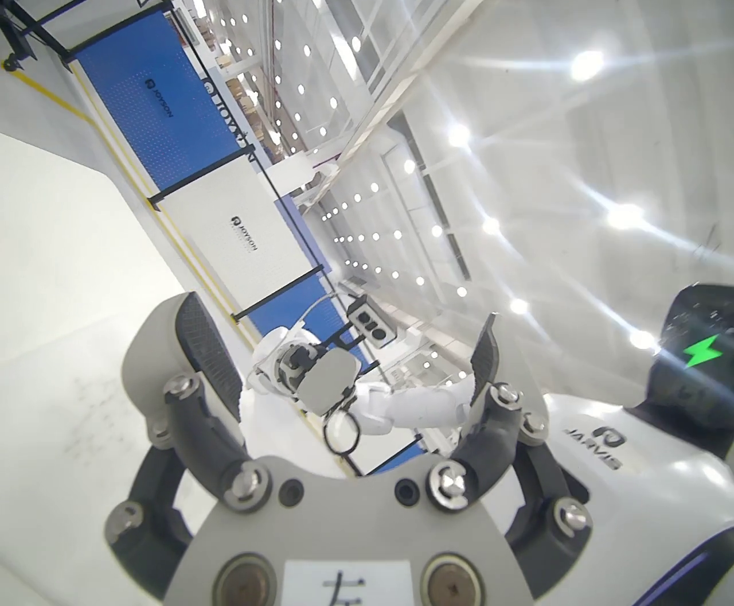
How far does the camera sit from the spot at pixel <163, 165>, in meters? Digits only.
2.47
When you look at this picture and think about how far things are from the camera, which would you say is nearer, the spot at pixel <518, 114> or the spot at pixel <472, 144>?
spot at pixel <518, 114>
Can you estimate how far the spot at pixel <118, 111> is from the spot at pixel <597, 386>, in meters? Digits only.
8.17
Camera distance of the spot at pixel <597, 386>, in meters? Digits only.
5.17
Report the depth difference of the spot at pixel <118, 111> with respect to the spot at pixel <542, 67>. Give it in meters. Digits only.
-1.20
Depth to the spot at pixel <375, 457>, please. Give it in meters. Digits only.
4.43
